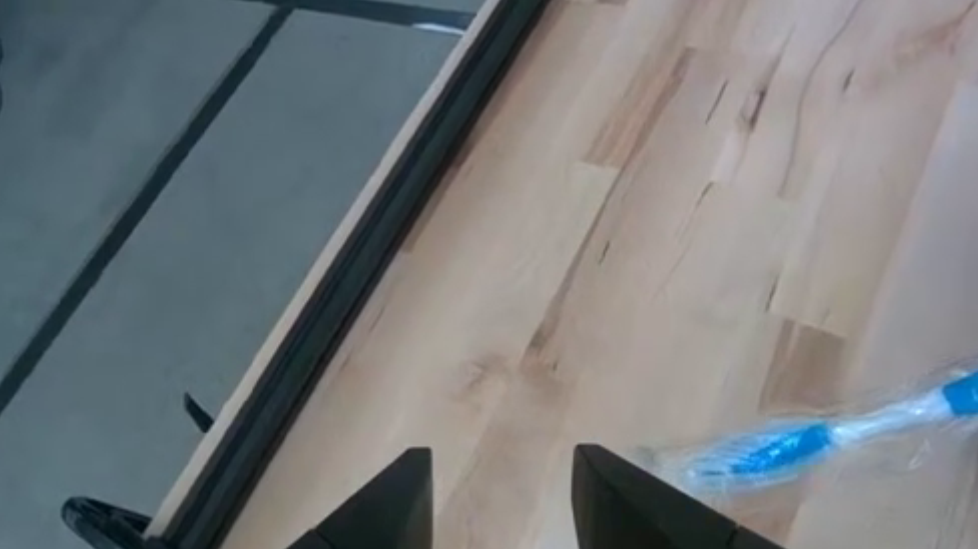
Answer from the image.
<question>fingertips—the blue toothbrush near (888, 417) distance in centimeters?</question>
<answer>9.8 centimetres</answer>
